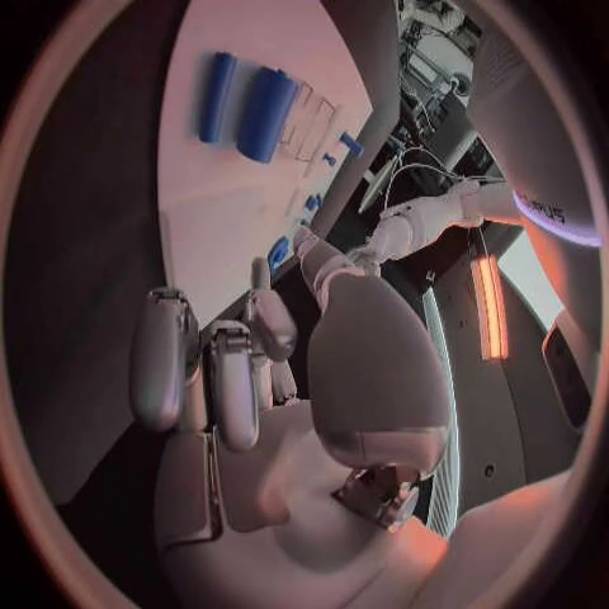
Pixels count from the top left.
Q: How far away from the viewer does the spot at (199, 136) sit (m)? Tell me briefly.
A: Estimated at 0.080m.
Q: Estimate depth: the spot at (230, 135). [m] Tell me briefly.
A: Approximately 0.107m.
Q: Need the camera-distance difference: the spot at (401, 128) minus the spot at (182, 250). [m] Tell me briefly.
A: The spot at (401, 128) sits 0.409m further back.
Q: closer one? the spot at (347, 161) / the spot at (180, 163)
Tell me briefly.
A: That's the spot at (180, 163).
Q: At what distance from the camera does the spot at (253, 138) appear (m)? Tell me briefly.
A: About 0.107m from the camera.
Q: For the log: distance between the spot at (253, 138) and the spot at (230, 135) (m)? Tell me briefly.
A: Somewhere around 0.022m.
